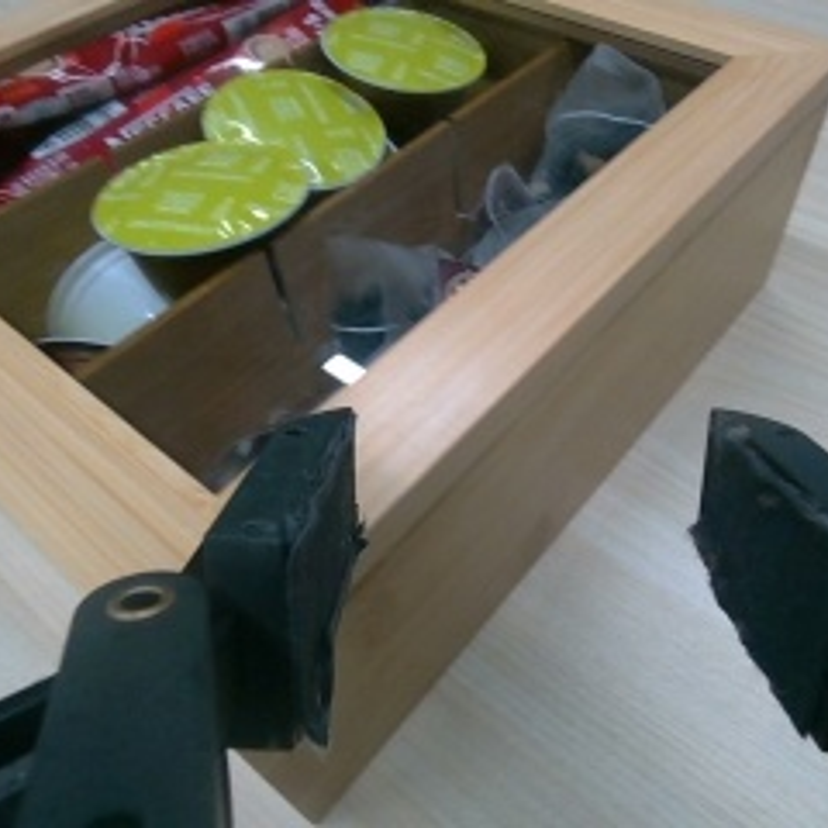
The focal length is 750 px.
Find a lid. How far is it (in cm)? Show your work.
Location: (208, 194)
Endpoints: (98, 198), (305, 198)
Size in the image = 305 - 98 = 207 px
Real size ≈ 5.3 cm
Distance from the camera = focal length × real size / size in the image = 750 × 5.3 / 207 = 19.2 cm
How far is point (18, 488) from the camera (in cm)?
12.4
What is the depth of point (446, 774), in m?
0.174
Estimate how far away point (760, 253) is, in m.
0.245
